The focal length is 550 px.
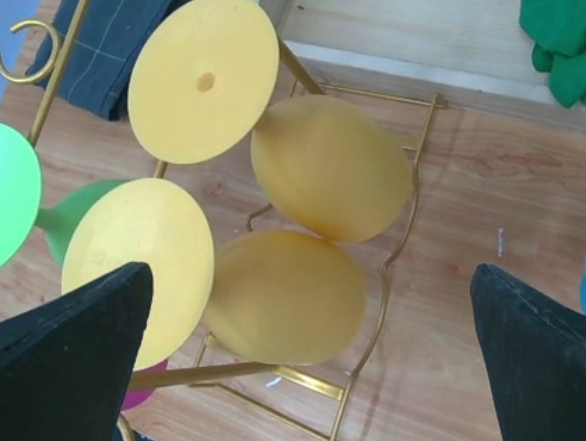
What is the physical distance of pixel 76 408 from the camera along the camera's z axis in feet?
0.369

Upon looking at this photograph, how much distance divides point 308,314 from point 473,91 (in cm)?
28.7

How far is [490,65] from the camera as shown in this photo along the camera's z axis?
1.684ft

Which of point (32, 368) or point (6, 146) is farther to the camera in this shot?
point (6, 146)

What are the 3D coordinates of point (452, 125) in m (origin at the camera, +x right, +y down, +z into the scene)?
(0.157, -0.093, 0.522)

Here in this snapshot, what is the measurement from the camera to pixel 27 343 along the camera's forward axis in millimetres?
95

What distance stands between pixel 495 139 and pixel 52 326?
0.473 metres

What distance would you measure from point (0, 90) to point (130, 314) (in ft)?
2.807

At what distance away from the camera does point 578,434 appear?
0.085 m

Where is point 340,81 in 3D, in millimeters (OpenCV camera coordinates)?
(51, -146, 570)

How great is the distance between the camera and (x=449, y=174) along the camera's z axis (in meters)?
0.514

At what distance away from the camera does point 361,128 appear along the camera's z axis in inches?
11.61

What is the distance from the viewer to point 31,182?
0.249 metres

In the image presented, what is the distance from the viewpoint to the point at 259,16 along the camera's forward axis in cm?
21.8

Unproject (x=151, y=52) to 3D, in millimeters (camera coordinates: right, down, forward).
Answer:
(-62, -74, 242)

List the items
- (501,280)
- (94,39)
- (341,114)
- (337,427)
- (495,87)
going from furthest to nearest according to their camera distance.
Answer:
(94,39), (337,427), (495,87), (341,114), (501,280)

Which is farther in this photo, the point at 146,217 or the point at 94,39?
the point at 94,39

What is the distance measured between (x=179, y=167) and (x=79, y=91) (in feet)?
0.586

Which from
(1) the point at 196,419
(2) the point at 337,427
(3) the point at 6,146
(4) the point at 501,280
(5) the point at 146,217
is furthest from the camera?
(1) the point at 196,419

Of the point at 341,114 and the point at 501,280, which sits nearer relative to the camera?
the point at 501,280

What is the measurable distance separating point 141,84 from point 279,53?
0.223 feet

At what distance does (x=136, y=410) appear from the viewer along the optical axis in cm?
60.4

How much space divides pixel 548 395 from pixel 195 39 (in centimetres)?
19.6
